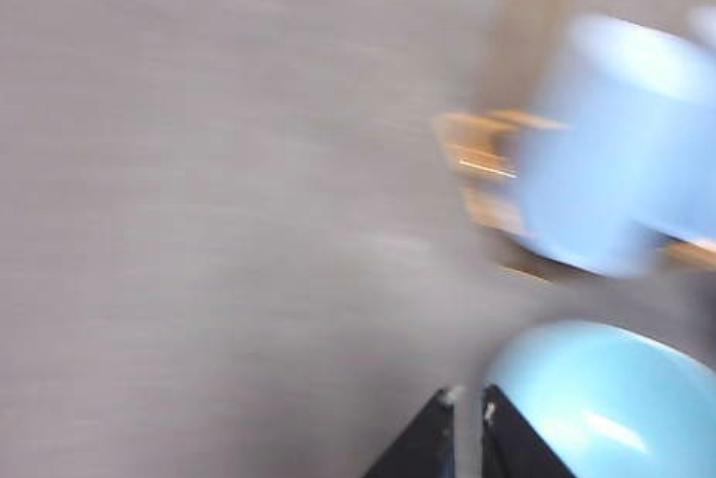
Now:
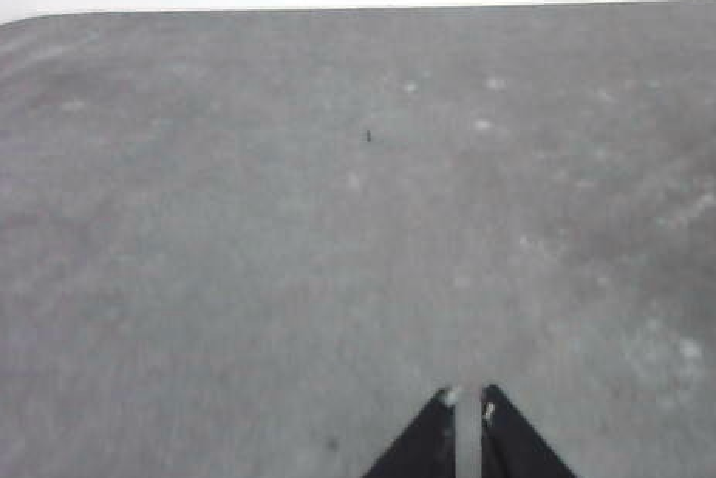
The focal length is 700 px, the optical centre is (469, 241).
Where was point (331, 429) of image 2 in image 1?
[149, 316]
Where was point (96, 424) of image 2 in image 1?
out of view
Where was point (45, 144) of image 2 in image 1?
out of view
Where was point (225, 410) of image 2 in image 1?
[62, 301]
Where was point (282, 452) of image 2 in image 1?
[111, 334]
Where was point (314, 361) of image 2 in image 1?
[133, 259]
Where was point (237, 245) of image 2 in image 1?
[55, 142]
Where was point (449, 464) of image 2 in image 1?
on the gripper
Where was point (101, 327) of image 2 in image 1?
out of view
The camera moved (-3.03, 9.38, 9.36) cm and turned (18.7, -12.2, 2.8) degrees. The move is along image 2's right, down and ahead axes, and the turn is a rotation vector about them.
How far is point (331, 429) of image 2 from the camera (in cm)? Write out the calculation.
Same point in image 1: (149, 316)
Lens distortion: small
With the camera's turn undone = (149, 316) rotated by (-18.7, 12.2, -2.8) degrees = (305, 563)
Disparity in y = 563 − 429 = 134 px
Pixels from centre = 563 − 241 = 322 px
Depth = (focal length × move down − pixels from centre × move ahead) / disparity = (700 × 9.38 − 322 × 9.36) / 134 = (6566 − 3013.92) / 134 = 3552.08 / 134 = 26.5 cm
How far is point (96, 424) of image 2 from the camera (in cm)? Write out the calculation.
Same point in image 1: out of view, so can't triangulate
Estimated depth ≈ 26.5 cm
